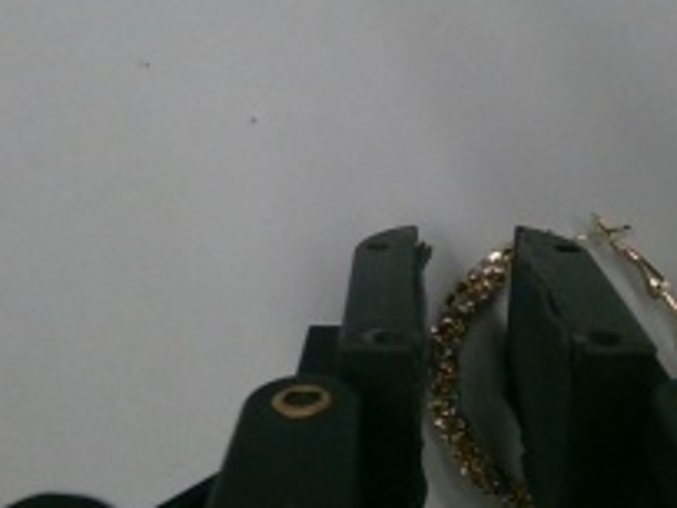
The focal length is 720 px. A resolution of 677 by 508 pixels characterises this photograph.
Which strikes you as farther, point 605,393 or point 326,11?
point 326,11

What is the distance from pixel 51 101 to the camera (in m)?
0.13

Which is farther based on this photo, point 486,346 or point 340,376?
point 486,346

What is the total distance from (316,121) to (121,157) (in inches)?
1.31

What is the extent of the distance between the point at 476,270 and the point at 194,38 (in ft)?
0.21

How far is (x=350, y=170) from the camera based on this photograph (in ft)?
0.39

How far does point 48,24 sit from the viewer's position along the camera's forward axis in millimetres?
131

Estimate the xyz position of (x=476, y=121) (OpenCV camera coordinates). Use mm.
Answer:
(23, -22, 119)

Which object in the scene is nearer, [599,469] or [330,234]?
[599,469]

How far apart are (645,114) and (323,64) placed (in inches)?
2.17

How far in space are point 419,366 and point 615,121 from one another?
0.07 m

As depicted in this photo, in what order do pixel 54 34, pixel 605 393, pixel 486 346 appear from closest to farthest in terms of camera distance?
pixel 605 393, pixel 486 346, pixel 54 34

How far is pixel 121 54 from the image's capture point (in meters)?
0.13

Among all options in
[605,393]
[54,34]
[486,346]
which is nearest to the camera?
[605,393]

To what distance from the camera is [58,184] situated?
0.404 ft

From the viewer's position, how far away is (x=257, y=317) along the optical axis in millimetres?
115

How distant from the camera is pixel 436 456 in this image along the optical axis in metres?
0.11

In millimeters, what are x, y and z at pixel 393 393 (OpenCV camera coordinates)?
(5, 13, 70)

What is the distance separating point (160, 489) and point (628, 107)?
96 millimetres

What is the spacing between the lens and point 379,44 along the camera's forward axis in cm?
12.4

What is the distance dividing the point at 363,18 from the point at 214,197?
4.1 cm

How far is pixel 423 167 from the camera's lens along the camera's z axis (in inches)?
4.65

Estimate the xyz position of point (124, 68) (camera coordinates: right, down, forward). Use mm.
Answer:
(-37, -33, 128)
